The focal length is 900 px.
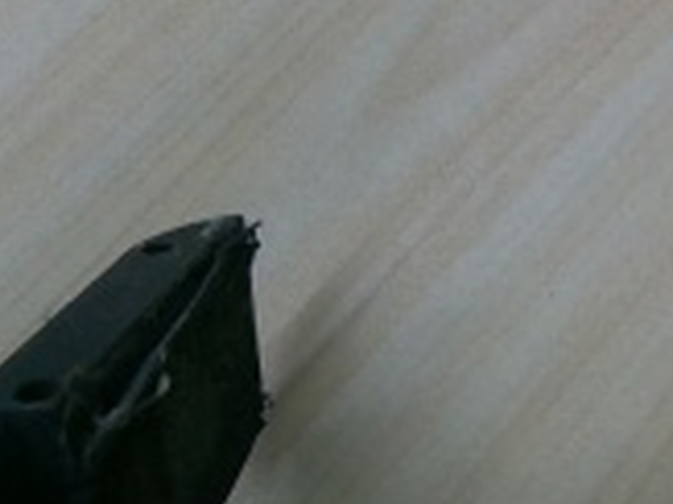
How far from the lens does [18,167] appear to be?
12.6cm

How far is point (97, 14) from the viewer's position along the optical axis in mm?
131

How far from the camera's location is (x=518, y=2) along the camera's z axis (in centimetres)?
11.8

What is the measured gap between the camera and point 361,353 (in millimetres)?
110

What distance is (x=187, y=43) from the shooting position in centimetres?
12.7

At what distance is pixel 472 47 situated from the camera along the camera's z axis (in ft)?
0.385

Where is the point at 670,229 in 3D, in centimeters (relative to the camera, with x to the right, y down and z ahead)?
(4.1, -0.3, 10.5)

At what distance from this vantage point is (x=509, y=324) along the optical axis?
4.17 inches

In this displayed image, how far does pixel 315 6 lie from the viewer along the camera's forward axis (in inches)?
4.89

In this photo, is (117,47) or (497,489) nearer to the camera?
(497,489)

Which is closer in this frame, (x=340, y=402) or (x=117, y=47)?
(x=340, y=402)

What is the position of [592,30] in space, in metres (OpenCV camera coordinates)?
(0.034, -0.029, 0.114)

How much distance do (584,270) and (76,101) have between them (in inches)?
2.79

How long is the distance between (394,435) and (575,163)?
0.040m

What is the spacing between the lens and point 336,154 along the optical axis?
0.117 meters

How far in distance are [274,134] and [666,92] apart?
2.01 inches

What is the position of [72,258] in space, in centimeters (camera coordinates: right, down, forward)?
(-3.2, 0.1, 12.1)

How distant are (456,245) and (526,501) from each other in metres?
0.031

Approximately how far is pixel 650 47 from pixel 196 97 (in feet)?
0.198

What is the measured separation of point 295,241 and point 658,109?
1.93 inches
